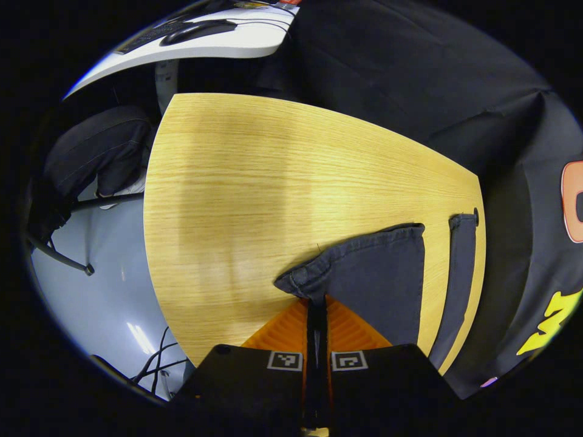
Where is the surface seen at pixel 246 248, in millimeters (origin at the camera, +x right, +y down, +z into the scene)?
(-33, 24, 135)

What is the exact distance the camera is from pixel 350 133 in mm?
193

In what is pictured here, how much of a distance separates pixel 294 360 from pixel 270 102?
22.2cm

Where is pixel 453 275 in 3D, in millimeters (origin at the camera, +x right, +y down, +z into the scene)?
(282, 115, 241)

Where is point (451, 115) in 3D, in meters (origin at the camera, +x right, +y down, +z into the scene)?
(0.550, -0.440, 0.422)

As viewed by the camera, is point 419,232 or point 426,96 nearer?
point 419,232

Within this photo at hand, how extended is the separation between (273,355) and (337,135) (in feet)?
0.702

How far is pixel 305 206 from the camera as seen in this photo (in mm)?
158

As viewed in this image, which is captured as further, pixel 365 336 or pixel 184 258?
pixel 184 258

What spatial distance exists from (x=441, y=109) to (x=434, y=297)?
0.701 metres

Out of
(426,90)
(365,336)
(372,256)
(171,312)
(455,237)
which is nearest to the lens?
(365,336)

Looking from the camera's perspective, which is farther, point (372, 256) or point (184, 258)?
point (372, 256)

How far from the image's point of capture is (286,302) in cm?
13.6

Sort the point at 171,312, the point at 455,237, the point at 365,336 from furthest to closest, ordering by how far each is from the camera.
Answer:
1. the point at 455,237
2. the point at 171,312
3. the point at 365,336

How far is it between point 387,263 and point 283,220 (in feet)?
0.385

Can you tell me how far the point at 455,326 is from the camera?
24.4cm

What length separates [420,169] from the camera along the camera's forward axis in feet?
0.782

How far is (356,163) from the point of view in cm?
18.8

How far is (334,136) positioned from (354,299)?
0.183 m

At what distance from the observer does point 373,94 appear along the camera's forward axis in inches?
21.15

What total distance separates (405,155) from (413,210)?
0.306 ft

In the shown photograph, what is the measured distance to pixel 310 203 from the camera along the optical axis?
160mm

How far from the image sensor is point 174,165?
12.3 centimetres
